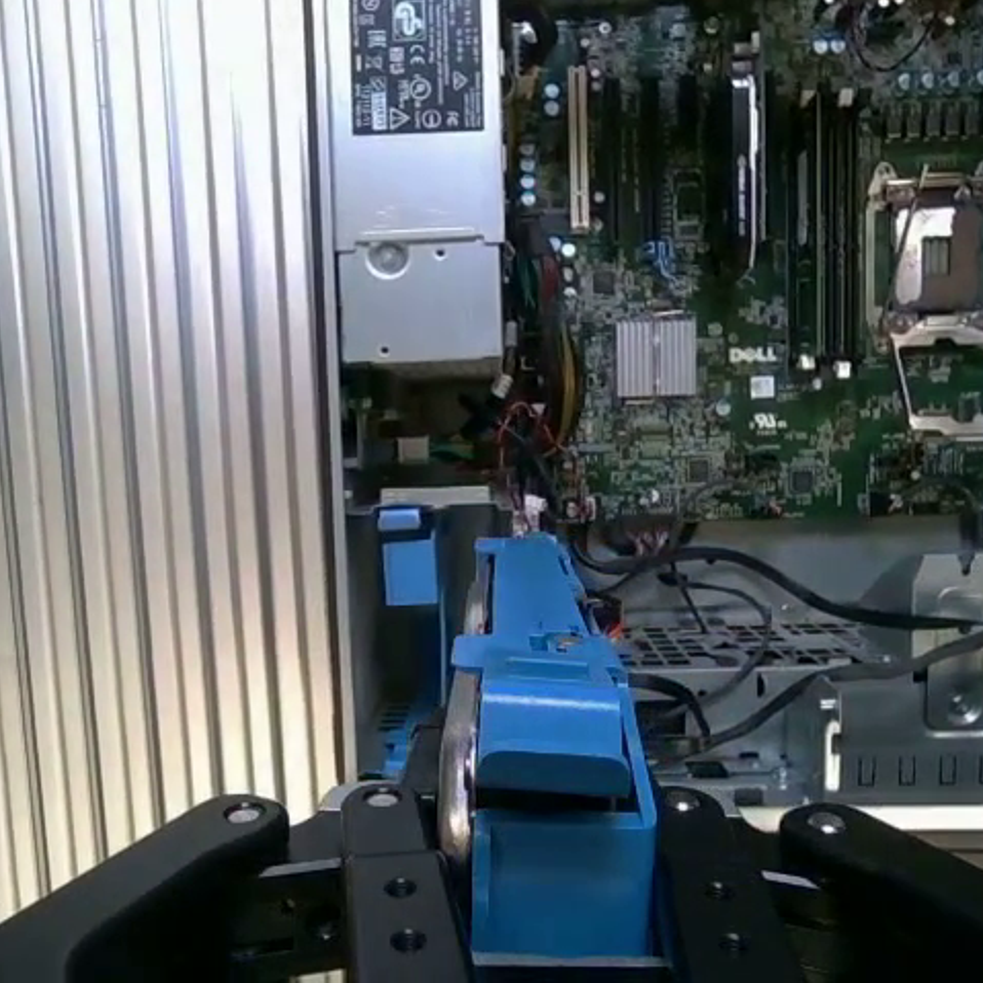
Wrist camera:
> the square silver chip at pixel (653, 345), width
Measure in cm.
4.4 cm.
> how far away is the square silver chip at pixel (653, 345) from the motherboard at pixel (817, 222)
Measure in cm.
11.2 cm.
